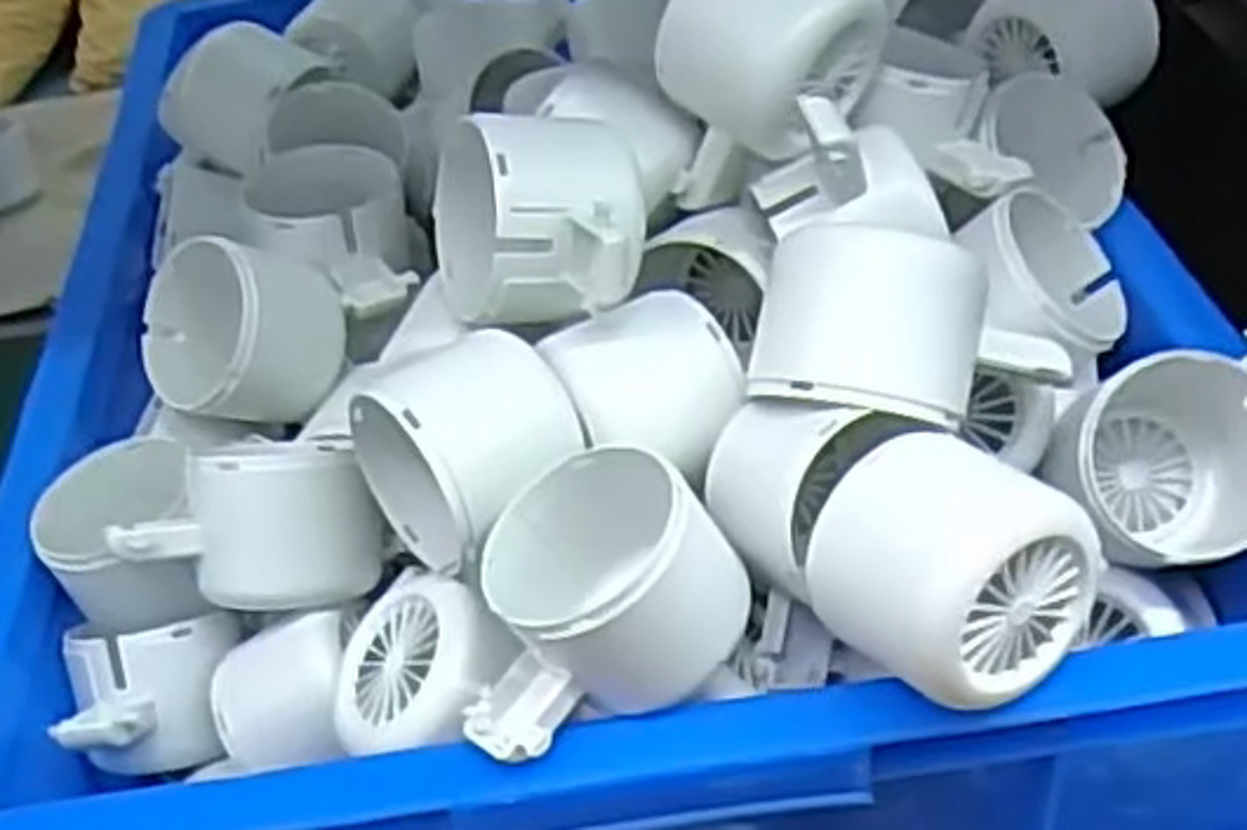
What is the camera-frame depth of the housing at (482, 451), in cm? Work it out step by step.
Opposite edges: (383, 517), (554, 369)
Physical size parallel to the image plane ≈ 6.3 cm
Apparent size = √((554 - 383)² + (517 - 369)²) = 226 px
Focal length ≈ 1440 px
Depth = focal length · physical size / apparent size = 1440 · 6.3 / 226 = 40.1 cm
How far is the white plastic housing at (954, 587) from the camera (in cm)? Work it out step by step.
Opposite edges: (827, 495), (1074, 644)
Physical size parallel to the image plane ≈ 7.0 cm
Apparent size = √((1074 - 827)² + (644 - 495)²) = 288 px
Depth = focal length · physical size / apparent size = 1440 · 7.0 / 288 = 35.0 cm
